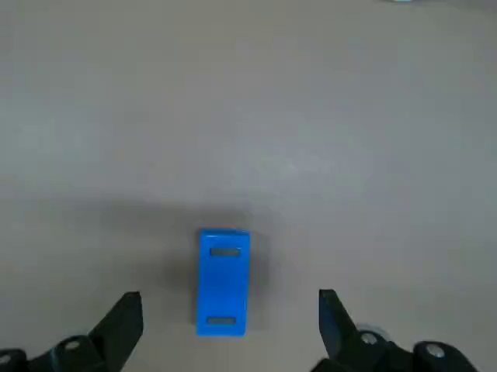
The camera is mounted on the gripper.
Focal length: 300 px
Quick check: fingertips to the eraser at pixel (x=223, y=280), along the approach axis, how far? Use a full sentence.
The forward distance from the fingertips along the gripper's pointing direction to the eraser at pixel (x=223, y=280) is 0.151 m.
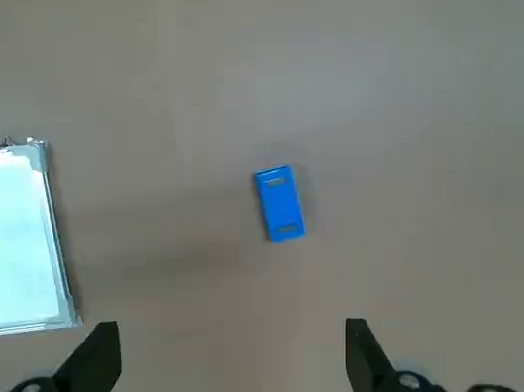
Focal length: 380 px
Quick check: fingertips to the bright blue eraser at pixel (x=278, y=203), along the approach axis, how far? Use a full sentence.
The forward distance from the fingertips along the gripper's pointing direction to the bright blue eraser at pixel (x=278, y=203) is 0.419 m.
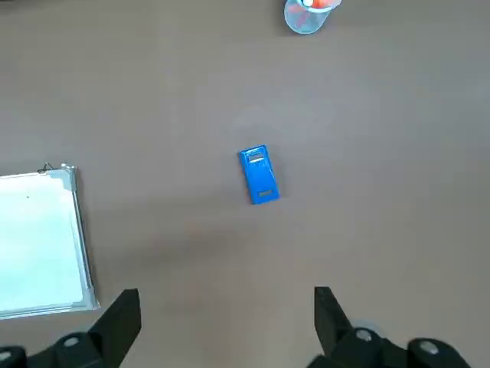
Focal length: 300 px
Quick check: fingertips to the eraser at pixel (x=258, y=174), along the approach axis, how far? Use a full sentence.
The forward distance from the fingertips along the gripper's pointing direction to the eraser at pixel (x=258, y=174) is 0.418 m.
